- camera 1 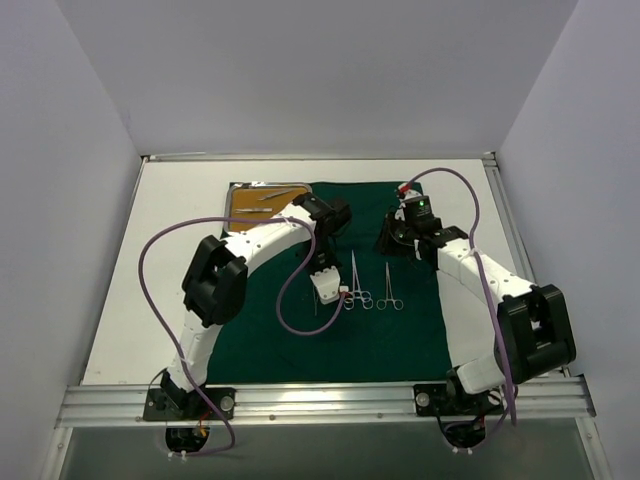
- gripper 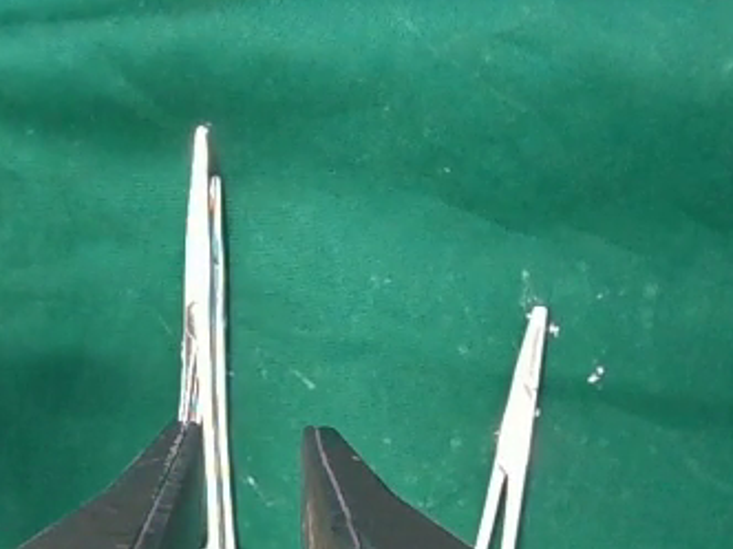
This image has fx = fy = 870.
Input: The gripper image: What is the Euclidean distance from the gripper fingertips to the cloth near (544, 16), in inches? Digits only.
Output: 4.8
